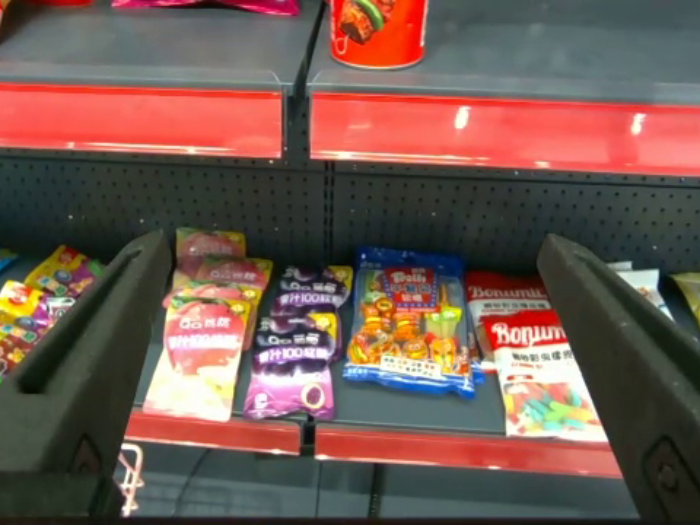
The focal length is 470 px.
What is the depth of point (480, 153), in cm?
28.3
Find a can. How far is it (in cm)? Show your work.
Location: (378, 26)
Edges: (331, 35), (425, 35)
Size in the image = 425 − 331 = 94 px
Physical size ≈ 6.1 cm
Distance = focal length × physical size / size in the image = 470 × 6.1 / 94 = 30.5 cm
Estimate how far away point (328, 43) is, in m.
0.348
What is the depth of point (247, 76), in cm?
28.9
